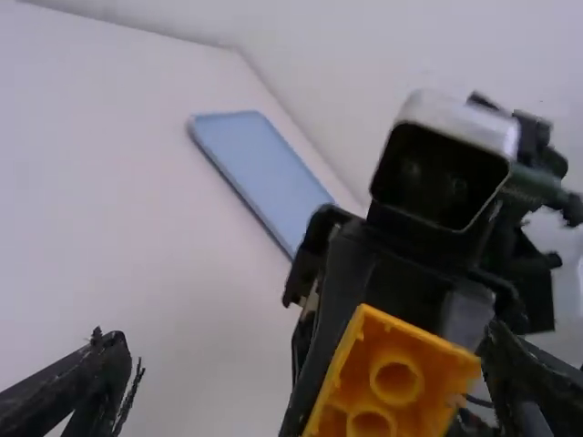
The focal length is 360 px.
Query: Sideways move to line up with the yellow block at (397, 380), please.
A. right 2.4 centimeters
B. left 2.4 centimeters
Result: A.
